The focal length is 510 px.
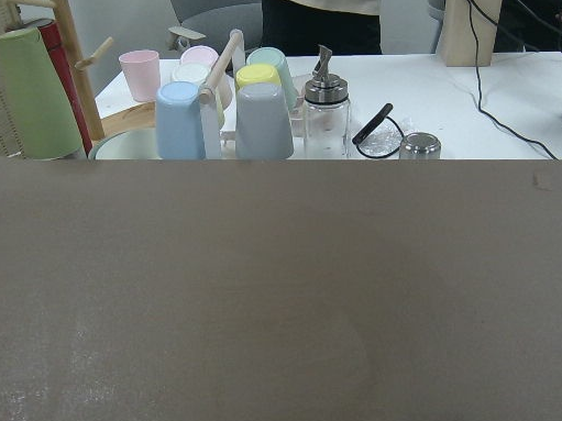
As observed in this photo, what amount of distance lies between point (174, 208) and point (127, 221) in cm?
4.7

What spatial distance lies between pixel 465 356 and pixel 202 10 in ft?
6.337

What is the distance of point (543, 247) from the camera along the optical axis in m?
0.435

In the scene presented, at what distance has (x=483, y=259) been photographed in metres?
0.426

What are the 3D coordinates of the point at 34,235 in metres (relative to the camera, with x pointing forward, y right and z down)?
(0.486, -0.232, 0.024)

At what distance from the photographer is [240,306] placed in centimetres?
39.7

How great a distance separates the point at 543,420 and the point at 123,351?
0.917ft

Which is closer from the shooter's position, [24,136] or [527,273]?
[527,273]

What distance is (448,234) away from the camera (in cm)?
45.6

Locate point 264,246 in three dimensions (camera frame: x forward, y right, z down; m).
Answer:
(0.456, -0.015, 0.032)

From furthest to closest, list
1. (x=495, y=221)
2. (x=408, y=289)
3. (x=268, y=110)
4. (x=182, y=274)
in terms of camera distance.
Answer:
(x=268, y=110) → (x=495, y=221) → (x=182, y=274) → (x=408, y=289)

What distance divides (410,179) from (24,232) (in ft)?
1.269

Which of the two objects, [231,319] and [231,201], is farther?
[231,201]

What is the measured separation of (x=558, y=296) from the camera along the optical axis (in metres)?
0.387

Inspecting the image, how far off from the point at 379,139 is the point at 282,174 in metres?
0.313

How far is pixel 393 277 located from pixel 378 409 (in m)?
0.124

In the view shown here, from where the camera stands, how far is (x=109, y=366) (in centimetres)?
35.5

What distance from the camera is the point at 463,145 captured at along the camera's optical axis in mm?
811

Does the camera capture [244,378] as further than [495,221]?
No

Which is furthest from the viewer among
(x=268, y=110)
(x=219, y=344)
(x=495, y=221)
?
(x=268, y=110)

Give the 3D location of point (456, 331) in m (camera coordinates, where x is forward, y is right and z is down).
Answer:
(0.365, 0.127, 0.087)

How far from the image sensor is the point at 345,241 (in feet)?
1.496

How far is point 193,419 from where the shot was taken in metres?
0.318
